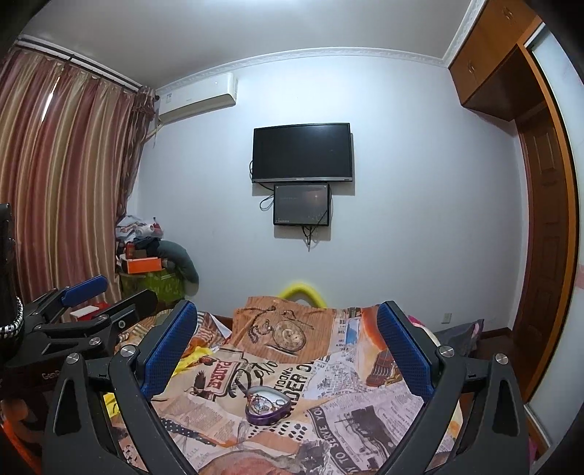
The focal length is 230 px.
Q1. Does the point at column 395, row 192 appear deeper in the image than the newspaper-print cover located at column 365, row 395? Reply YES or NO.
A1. YES.

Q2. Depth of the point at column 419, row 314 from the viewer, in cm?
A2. 147.3

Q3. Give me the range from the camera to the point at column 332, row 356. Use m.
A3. 0.607

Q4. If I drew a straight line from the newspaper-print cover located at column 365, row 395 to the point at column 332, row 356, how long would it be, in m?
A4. 0.203

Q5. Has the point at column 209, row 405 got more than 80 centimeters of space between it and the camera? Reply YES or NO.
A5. NO.

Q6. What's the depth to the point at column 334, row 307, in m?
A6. 1.630

